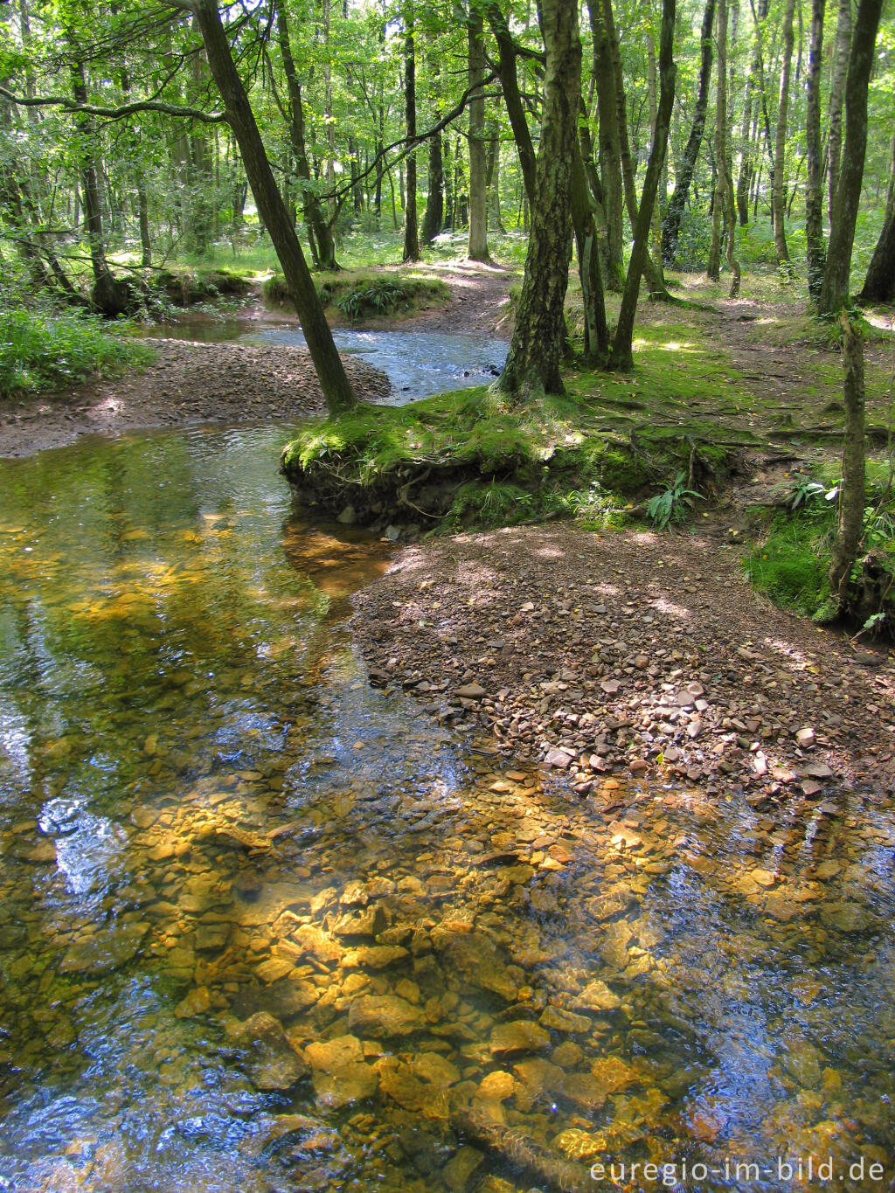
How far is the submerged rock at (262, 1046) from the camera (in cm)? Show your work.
Opposite edges: (246, 1019), (288, 1088)
Physical span ≈ 30.3 cm
Span in the image = √((288 − 246)² + (1088 − 1019)²) = 81 px
Focal length ≈ 690 px
Depth = focal length × physical span ÷ span in the image = 690 × 30.3 ÷ 81 = 258.1 cm
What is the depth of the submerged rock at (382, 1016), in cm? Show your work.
Opposite edges: (348, 1018), (426, 1016)
Physical span ≈ 30.9 cm
Span in the image = √((426 − 348)² + (1018 − 1016)²) = 78 px
Depth = focal length × physical span ÷ span in the image = 690 × 30.9 ÷ 78 = 273.3 cm
